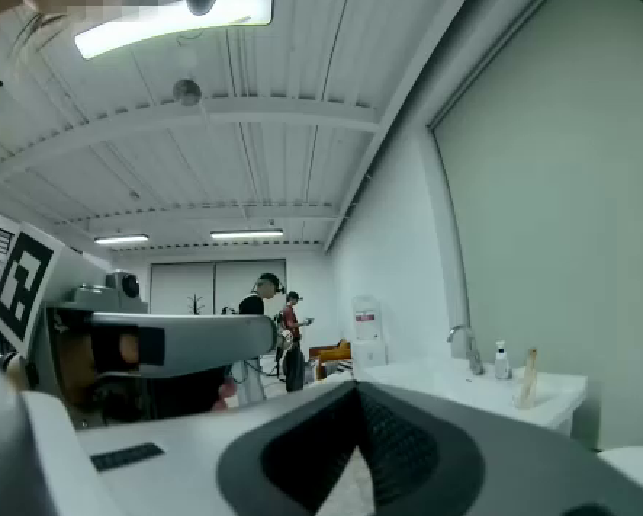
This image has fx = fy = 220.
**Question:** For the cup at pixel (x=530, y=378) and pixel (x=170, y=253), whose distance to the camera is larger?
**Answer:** pixel (x=170, y=253)

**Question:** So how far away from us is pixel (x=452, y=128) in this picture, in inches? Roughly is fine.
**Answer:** 50

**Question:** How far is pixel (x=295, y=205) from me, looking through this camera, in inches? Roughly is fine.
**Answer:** 139

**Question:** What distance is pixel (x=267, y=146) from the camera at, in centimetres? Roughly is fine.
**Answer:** 223

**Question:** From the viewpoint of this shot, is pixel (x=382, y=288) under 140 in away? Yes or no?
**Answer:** Yes.

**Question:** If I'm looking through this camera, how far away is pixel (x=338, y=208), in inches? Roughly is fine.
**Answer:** 141

